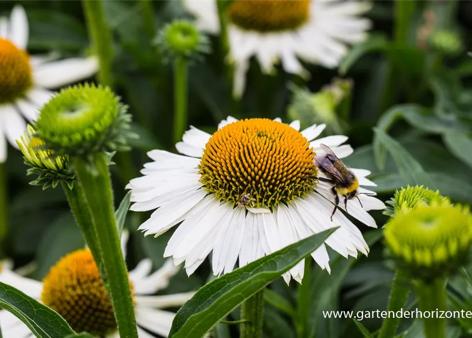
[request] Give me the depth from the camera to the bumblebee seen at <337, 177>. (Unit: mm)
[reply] 233 mm
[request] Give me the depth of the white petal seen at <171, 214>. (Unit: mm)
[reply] 236 mm
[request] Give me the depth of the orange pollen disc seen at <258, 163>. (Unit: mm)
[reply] 240 mm
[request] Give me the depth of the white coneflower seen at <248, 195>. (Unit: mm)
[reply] 235 mm
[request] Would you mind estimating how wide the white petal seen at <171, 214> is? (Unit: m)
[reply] 0.006 m
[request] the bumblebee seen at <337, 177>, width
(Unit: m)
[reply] 0.009 m
